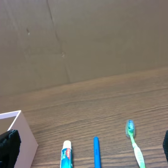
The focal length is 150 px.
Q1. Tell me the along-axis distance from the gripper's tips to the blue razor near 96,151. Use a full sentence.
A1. Depth-wise, along the approach, the blue razor near 96,151 lies in front of the fingers by 13.9 centimeters.

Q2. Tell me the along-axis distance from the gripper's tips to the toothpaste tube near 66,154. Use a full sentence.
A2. Depth-wise, along the approach, the toothpaste tube near 66,154 lies in front of the fingers by 13.7 centimeters.

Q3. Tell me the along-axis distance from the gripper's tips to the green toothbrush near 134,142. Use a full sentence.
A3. Depth-wise, along the approach, the green toothbrush near 134,142 lies in front of the fingers by 15.3 centimeters.

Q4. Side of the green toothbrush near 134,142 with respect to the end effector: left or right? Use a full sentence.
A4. Measured against the claw, the green toothbrush near 134,142 lies right.

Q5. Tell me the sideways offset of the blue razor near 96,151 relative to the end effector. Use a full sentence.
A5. Measured sideways from the fingers, the position of the blue razor near 96,151 is 1.3 centimeters to the right.

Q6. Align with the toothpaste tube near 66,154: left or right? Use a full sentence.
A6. The toothpaste tube near 66,154 lies to the gripper's left.

